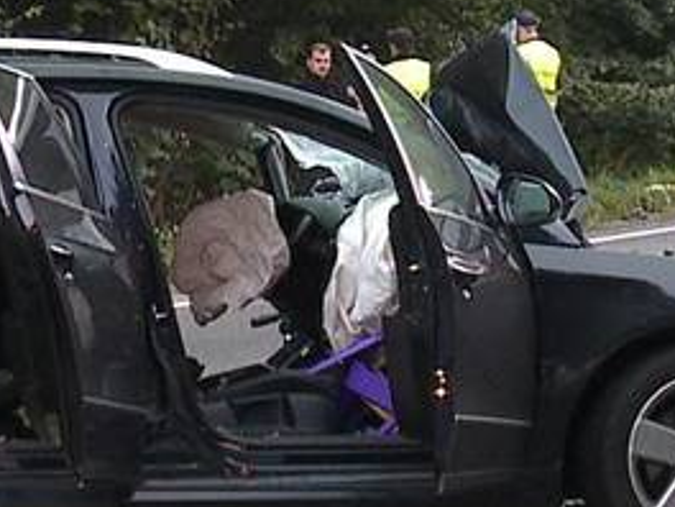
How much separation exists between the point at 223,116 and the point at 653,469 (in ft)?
5.37

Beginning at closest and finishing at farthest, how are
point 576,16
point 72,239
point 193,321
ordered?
point 72,239 → point 193,321 → point 576,16

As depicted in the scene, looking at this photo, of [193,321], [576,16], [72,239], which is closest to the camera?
[72,239]

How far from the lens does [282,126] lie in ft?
22.7

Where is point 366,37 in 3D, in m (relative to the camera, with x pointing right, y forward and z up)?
(0.27, 21.58, 1.99)

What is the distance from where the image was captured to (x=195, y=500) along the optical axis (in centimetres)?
661

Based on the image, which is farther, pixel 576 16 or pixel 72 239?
pixel 576 16

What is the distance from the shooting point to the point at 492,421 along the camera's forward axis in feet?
21.7

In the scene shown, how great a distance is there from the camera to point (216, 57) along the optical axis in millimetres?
20615

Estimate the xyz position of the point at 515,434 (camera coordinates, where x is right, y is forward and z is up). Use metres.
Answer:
(0.51, 6.67, -0.52)

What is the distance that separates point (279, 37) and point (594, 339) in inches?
559

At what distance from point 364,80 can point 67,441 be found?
4.32 feet

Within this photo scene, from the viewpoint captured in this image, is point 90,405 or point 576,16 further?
point 576,16

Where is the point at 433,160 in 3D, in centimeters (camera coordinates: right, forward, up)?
(27, 669, 27)

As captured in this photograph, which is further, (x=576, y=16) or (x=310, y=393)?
(x=576, y=16)

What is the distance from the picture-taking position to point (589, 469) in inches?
266

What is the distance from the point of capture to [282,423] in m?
6.98

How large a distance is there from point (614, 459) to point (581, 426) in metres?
0.15

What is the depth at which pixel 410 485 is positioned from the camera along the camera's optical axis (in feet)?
21.9

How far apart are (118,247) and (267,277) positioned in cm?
109

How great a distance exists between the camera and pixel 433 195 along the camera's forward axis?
6.58m

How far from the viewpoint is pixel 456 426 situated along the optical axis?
660cm

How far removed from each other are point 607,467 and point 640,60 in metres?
20.6
